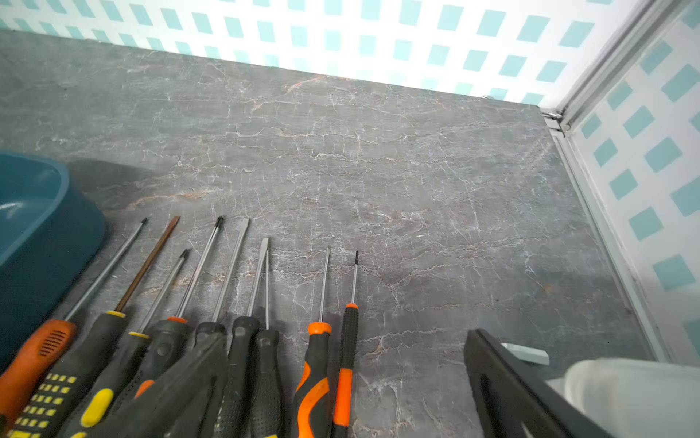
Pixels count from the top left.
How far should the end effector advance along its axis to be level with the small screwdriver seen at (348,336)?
2.9 in.

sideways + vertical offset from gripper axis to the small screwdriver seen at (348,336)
0.1 in right, then 3.4 in down.

